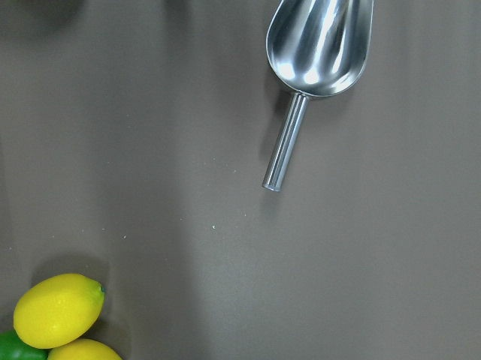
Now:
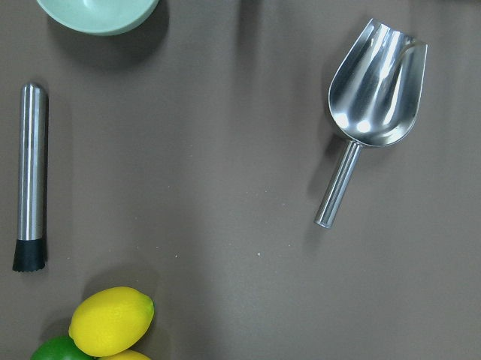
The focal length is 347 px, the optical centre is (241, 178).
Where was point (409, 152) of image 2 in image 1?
[366, 103]
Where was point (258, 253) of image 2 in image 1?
[213, 226]
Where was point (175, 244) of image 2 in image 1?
[122, 224]
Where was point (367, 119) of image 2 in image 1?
[314, 69]
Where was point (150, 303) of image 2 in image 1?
[98, 288]
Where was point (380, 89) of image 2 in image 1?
[327, 35]
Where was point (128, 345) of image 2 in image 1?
[77, 334]
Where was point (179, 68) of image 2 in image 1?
[105, 31]
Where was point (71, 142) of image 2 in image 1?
out of view
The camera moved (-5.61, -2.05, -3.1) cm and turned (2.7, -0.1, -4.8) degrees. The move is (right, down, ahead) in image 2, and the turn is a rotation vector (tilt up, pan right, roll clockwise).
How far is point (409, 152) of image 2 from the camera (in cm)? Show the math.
In image 1: (366, 103)
Lens distortion: small
Without the rotation = (366, 103) rotated by (-2.7, 0.1, 4.8) degrees = (371, 131)
Disparity in x = 371 − 409 = -38 px
Pixels from centre = 371 − 241 = 130 px
Depth = (focal length × move right − pixels from centre × move ahead) / disparity = (347 × (-5.61) − 130 × (-3.1)) / (-38) = (-1946.67 − (-403)) / (-38) = -1543.67 / (-38) = 40.6 cm
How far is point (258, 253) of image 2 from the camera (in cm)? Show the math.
In image 1: (213, 226)
Lens distortion: small
Without the rotation = (213, 226) rotated by (-2.7, 0.1, 4.8) degrees = (209, 240)
Disparity in x = 209 − 258 = -49 px
Pixels from centre = 209 − 241 = -32 px
Depth = (focal length × move right − pixels from centre × move ahead) / disparity = (347 × (-5.61) − (-32) × (-3.1)) / (-49) = (-1946.67 − 99.2) / (-49) = -2045.87 / (-49) = 41.8 cm
